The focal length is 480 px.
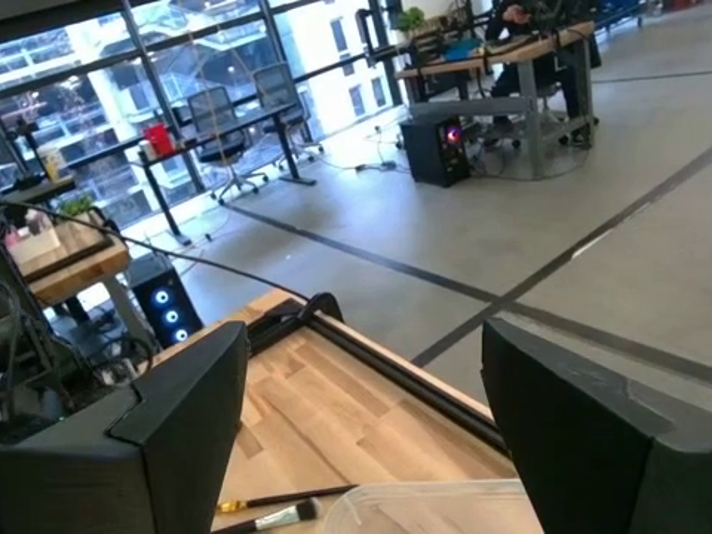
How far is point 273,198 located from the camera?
4.785 m

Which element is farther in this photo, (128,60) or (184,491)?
(128,60)

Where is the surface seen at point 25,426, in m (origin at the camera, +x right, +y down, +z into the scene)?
(-0.309, 0.149, 0.434)

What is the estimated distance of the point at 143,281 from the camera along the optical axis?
2324 mm

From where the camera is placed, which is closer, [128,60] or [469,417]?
[469,417]

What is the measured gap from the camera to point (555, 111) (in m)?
3.612

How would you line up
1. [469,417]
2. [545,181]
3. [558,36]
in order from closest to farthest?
1. [469,417]
2. [558,36]
3. [545,181]

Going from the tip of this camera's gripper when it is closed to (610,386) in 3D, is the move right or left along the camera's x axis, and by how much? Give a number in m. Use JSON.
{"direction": "right", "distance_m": 0.035}

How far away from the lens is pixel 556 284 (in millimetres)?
2267

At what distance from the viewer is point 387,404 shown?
0.630 metres

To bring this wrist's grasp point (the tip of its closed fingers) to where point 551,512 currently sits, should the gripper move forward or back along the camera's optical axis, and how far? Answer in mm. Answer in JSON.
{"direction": "back", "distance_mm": 24}

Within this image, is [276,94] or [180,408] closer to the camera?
[180,408]

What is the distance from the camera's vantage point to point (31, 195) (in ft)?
8.742

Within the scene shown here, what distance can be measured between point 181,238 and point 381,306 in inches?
106.70

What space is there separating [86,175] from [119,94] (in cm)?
83.8

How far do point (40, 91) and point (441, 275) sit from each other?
402.6 cm

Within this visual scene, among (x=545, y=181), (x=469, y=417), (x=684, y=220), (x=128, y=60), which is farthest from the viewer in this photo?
(x=128, y=60)

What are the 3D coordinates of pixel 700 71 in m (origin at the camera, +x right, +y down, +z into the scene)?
(2.950, -1.673, 4.280)

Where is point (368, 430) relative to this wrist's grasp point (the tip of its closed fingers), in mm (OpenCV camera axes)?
(11, 183, 487)

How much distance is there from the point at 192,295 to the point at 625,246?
2.594 m

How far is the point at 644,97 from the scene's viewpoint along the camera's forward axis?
4.145 m

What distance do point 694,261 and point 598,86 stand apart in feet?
10.395

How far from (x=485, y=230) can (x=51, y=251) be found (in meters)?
2.252

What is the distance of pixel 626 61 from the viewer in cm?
491.1

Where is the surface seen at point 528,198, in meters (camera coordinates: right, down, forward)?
(1.096, -0.441, 3.150)

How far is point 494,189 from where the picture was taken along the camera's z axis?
3.424 metres

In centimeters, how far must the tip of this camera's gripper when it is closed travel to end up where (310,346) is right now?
70.1
